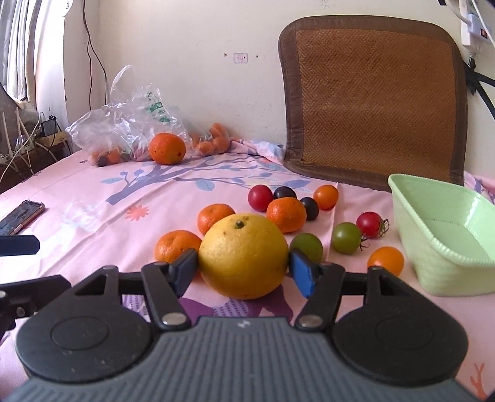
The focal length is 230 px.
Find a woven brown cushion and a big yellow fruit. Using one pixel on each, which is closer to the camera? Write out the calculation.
Woven brown cushion: pixel (377, 96), depth: about 34.2 cm
Big yellow fruit: pixel (244, 250), depth: about 12.9 cm
Compare the depths: 12.9 < 34.2
Closer to the camera: big yellow fruit
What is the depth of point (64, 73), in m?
0.511
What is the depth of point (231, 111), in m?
0.506
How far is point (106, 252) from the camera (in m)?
0.195
